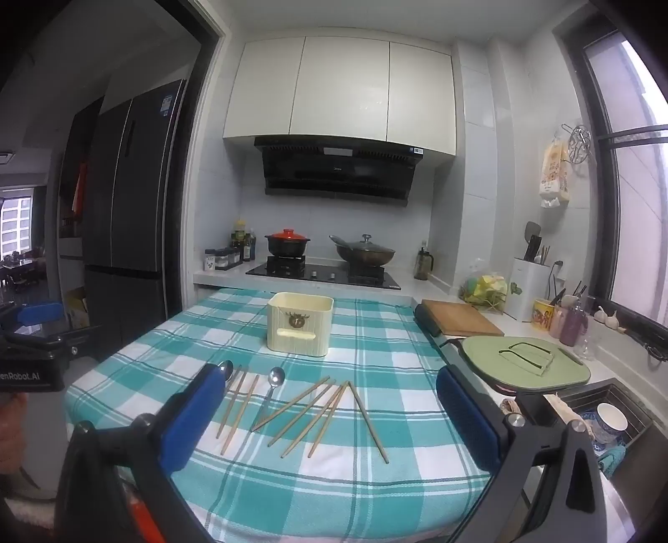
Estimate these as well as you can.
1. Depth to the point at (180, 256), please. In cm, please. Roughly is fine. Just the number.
104
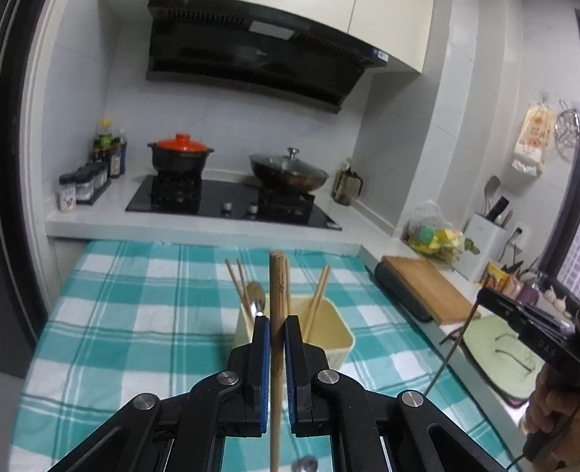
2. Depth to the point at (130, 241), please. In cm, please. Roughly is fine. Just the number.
66
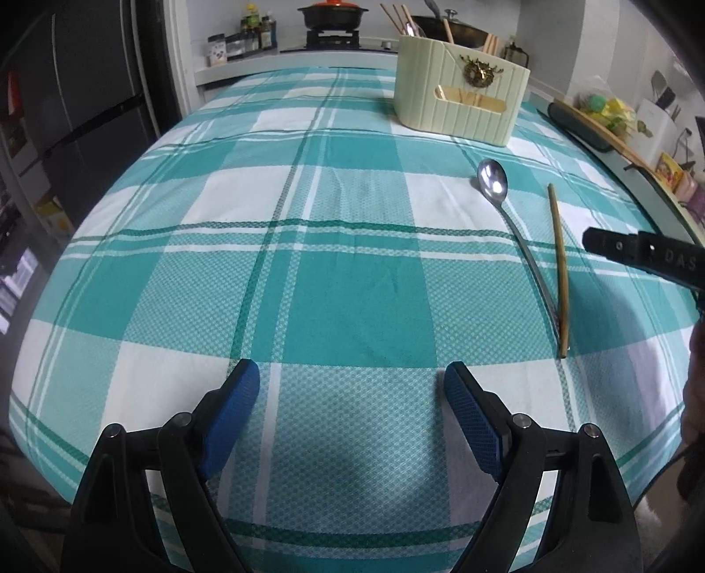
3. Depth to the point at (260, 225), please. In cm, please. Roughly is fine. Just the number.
17
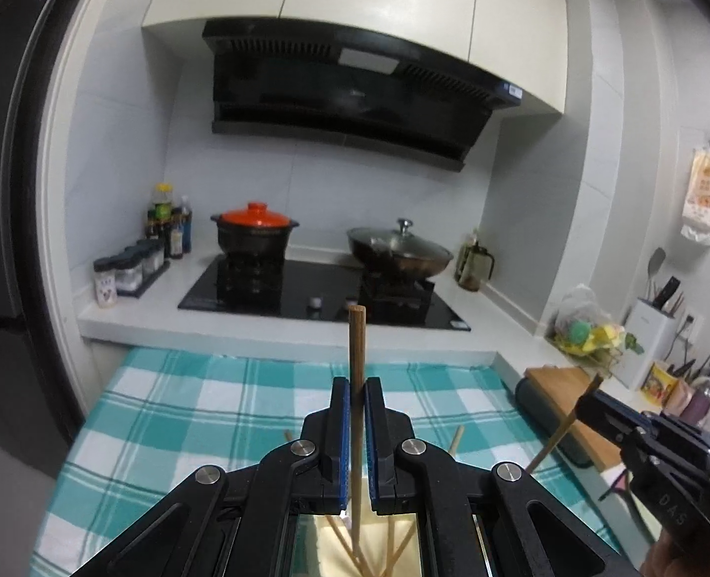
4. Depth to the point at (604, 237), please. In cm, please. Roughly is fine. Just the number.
76
